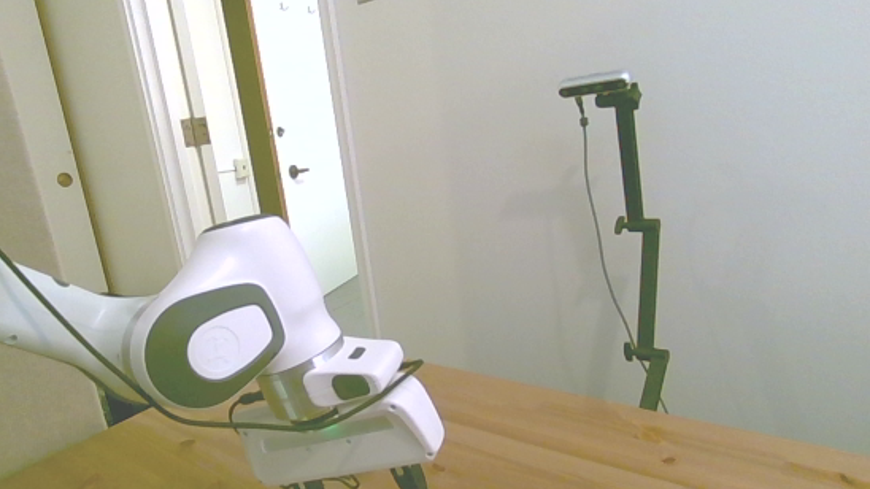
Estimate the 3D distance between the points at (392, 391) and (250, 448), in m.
0.17
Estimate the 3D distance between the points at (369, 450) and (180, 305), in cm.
21.5
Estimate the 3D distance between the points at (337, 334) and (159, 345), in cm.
15.8
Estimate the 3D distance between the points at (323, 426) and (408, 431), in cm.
8.4
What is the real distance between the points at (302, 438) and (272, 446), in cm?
3.6
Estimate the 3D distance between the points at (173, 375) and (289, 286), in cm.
11.9
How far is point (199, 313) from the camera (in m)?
0.46
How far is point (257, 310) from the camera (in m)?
0.49
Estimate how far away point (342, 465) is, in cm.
57.4
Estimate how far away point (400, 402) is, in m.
0.52
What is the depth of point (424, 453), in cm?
53.9
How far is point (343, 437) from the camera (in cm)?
56.4
